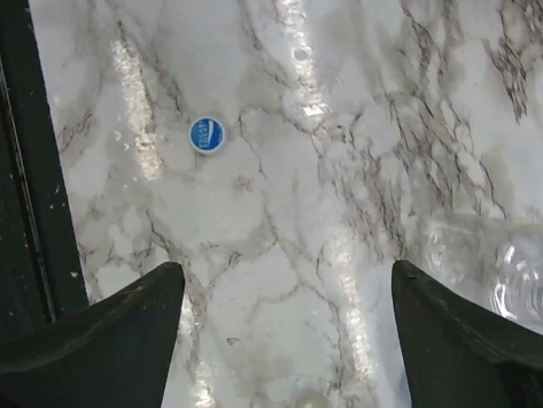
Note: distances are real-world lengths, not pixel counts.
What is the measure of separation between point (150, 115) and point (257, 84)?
0.292 feet

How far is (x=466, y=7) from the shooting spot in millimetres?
361

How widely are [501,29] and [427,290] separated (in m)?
0.337

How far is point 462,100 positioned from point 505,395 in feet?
1.131

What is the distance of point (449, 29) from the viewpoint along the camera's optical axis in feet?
1.188

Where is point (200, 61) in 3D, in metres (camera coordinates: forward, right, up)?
(0.366, -0.056, 0.114)

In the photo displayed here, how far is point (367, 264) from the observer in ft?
1.214

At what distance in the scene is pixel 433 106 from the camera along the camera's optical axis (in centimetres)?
36.5

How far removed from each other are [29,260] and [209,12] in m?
0.247

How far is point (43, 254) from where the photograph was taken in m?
0.379

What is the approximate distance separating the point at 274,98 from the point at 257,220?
0.099m

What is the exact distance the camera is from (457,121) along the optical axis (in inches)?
14.36

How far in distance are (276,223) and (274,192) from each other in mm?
25

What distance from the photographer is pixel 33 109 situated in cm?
37.3

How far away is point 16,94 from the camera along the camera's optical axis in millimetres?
373

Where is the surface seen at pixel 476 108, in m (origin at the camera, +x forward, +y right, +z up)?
(0.364, 0.171, 0.079)

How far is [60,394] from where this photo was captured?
0.077m

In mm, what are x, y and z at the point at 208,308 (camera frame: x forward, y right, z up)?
(373, -51, -86)
